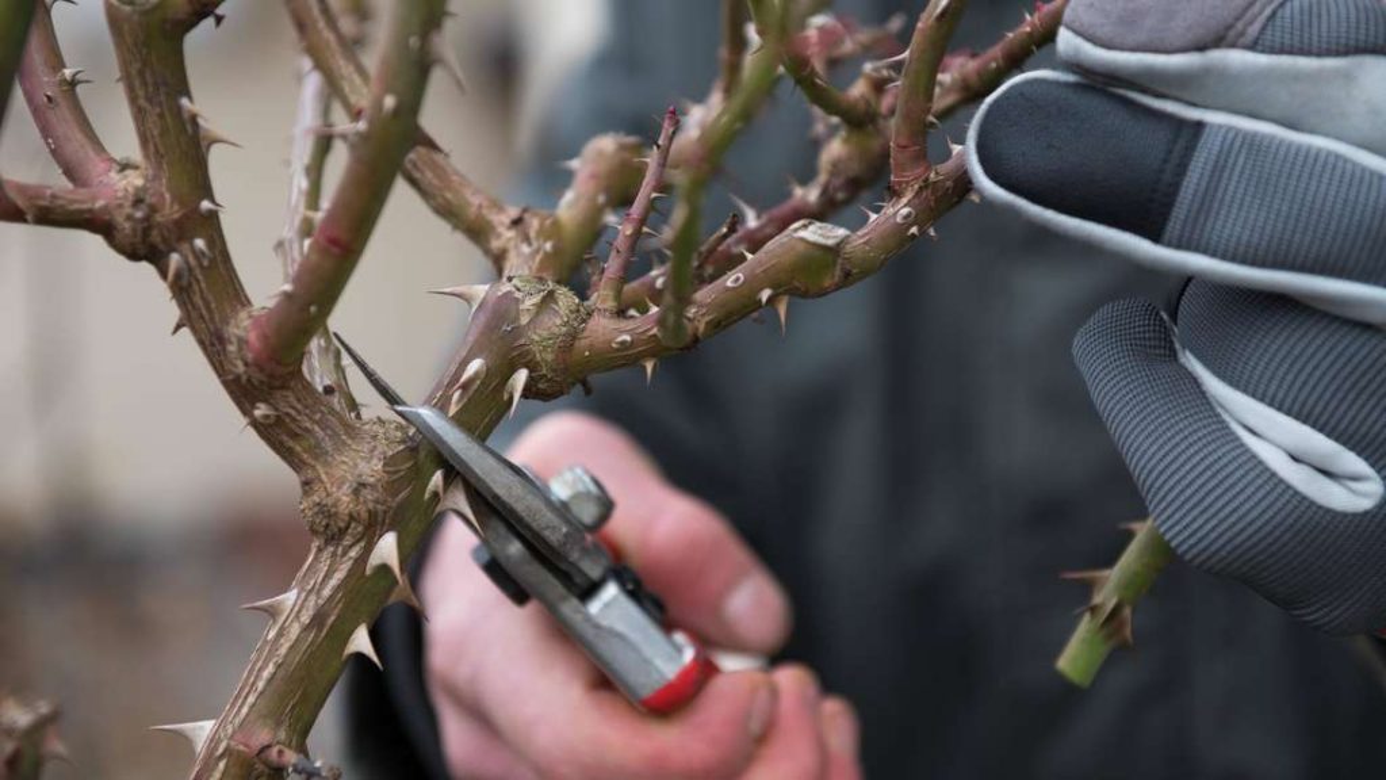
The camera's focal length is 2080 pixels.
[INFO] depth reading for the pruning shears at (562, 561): 40.2 cm.
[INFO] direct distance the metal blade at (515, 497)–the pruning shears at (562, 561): 2.6 cm.
